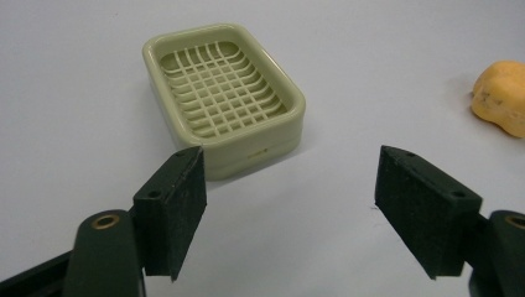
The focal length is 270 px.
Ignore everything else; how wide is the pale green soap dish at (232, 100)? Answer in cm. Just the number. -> 8.5
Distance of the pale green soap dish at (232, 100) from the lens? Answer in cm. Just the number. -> 19.0
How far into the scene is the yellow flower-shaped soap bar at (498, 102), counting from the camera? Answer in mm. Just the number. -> 199
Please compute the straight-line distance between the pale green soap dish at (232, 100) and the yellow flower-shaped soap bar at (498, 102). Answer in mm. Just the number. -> 197
